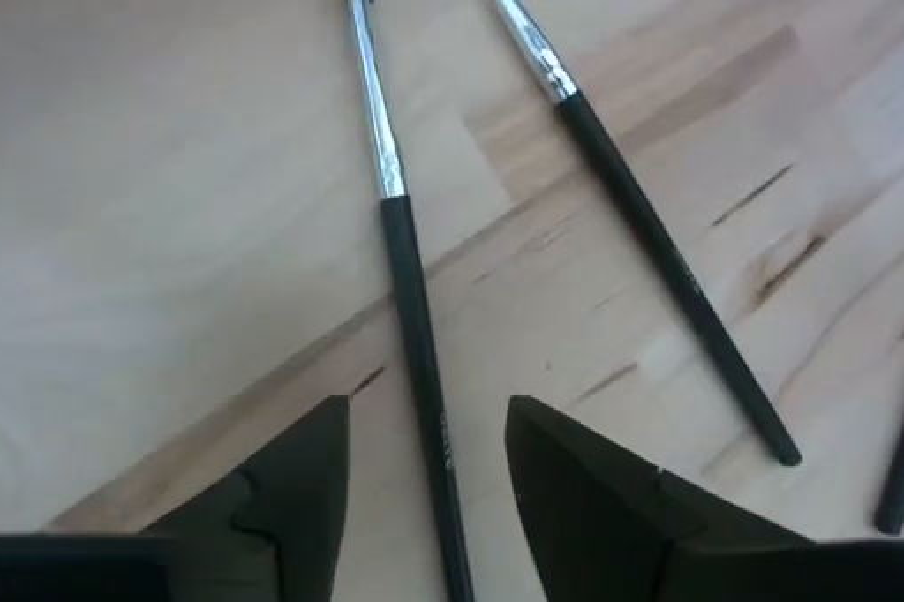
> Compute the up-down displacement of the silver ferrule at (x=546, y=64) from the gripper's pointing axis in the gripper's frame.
0.066 m up
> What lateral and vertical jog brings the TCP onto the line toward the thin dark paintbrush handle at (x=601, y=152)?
0.038 m right and 0.048 m up
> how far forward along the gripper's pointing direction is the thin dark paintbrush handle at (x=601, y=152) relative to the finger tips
0.037 m
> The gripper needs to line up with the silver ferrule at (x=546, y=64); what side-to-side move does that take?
0.025 m right
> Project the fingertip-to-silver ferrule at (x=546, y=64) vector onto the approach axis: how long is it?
0.042 m
